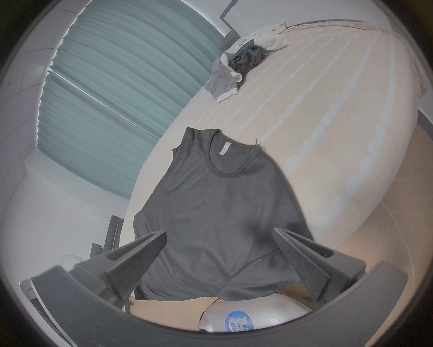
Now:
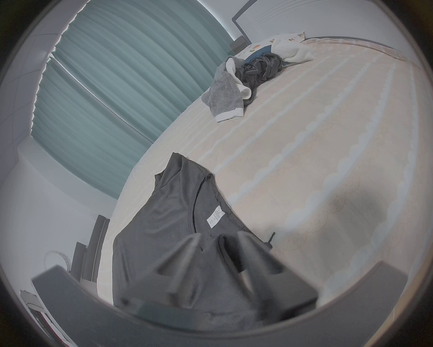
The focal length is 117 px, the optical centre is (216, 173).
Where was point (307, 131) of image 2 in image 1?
[278, 90]
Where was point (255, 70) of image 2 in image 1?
[244, 60]
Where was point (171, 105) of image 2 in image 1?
[173, 102]
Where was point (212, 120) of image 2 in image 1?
[215, 102]
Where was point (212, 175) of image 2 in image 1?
[220, 130]
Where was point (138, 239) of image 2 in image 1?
[160, 201]
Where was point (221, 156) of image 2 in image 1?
[224, 120]
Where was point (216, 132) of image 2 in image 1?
[219, 108]
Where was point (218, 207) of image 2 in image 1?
[226, 142]
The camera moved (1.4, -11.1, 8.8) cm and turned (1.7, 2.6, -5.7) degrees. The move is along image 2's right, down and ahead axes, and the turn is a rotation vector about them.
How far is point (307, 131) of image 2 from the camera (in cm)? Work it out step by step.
Same point in image 1: (278, 90)
Lens distortion: too large to triangulate
Estimated depth ~ 14.8 cm
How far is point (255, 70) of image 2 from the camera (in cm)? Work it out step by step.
Same point in image 1: (244, 60)
Lens distortion: too large to triangulate
Estimated depth ~ 30.3 cm
